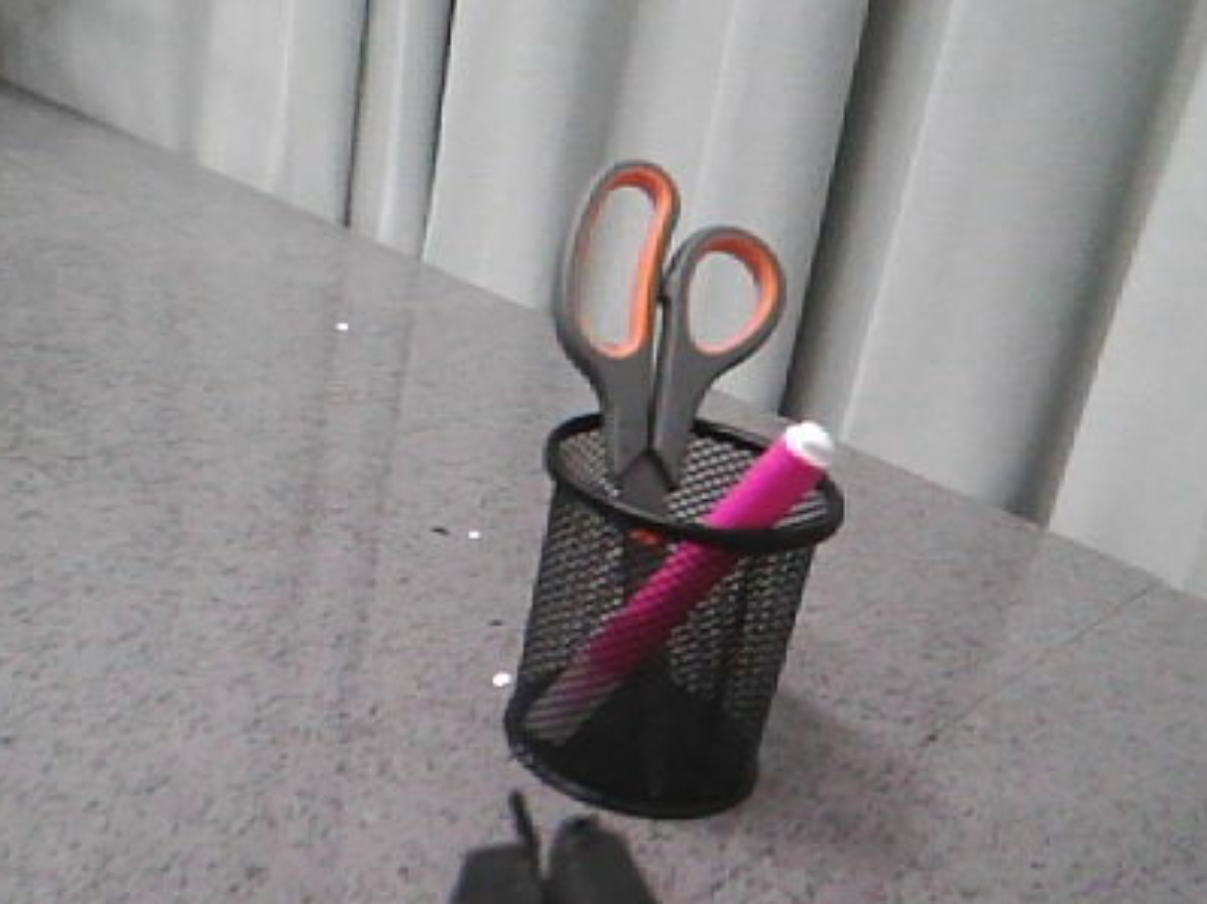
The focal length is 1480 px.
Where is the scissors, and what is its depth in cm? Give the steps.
Position in the image: (651, 379)
Endpoints: (557, 282), (714, 378)
Apparent size = √((714 − 557)² + (378 − 282)²) = 184 px
True size ≈ 5.7 cm
Distance from the camera = focal length × true size ÷ apparent size = 1480 × 5.7 ÷ 184 = 45.8 cm
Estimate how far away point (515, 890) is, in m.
0.10
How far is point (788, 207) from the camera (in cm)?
76.0
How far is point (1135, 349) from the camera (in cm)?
67.3
